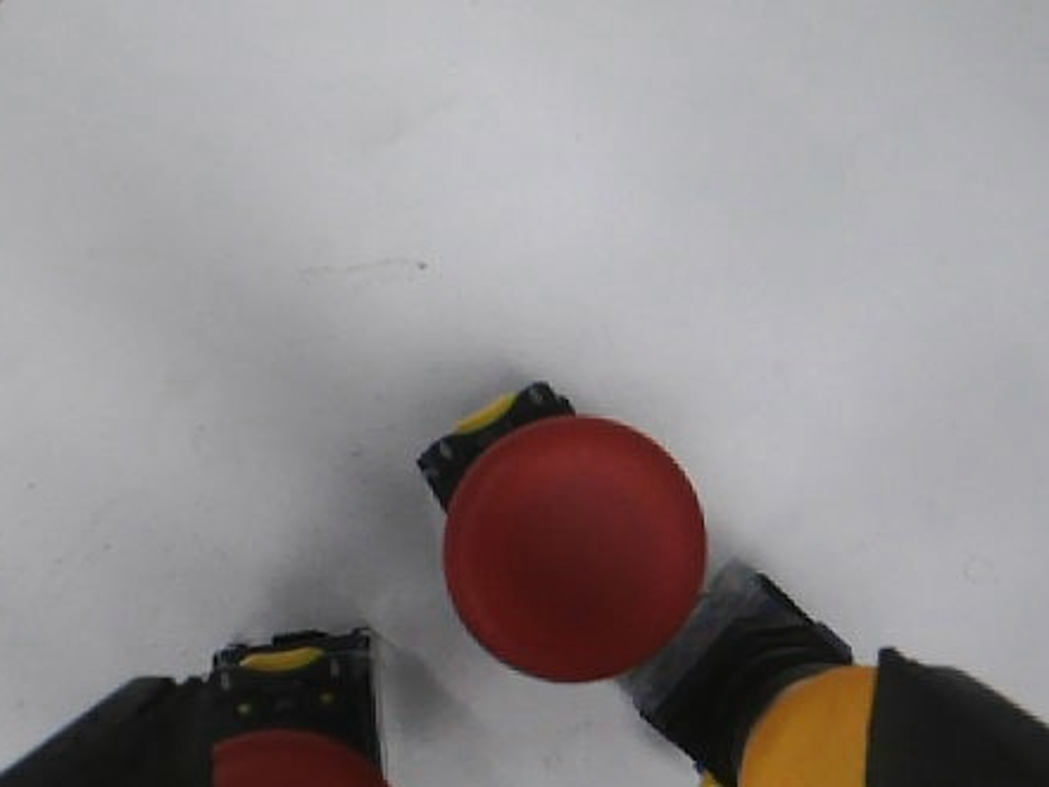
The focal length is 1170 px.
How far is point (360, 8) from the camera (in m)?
0.23
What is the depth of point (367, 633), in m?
0.23
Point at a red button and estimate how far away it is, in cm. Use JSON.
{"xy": [576, 531], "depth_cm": 16.9}
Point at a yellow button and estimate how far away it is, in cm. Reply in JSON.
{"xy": [805, 759], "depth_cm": 17.8}
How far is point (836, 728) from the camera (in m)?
0.18
